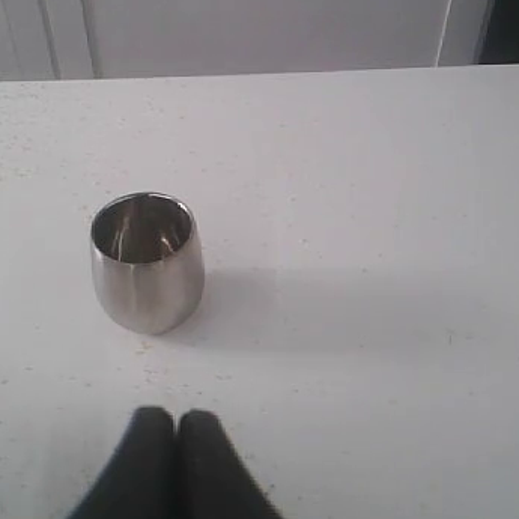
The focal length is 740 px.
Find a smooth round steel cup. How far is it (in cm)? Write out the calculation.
Position in the image: (145, 245)
Edge pixels: (144, 193), (151, 332)
Apparent span = sqrt((151 - 144)^2 + (332 - 193)^2) = 139 px
Actual span: about 9.3 cm
Distance from the camera = focal length * actual span / apparent span = 740 * 9.3 / 139 = 49.5 cm
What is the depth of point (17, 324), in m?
0.519
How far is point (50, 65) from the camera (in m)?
1.170
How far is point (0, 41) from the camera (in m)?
1.147
